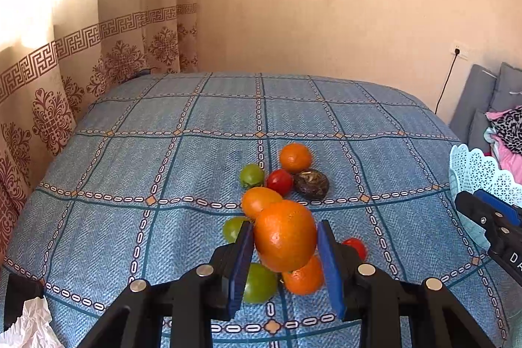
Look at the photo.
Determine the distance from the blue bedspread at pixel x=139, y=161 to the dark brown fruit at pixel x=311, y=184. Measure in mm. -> 231 mm
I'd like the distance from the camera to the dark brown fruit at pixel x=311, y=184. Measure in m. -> 0.251 m
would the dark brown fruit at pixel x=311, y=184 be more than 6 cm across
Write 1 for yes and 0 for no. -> 0
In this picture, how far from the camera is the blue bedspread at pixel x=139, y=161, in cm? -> 26.6 cm
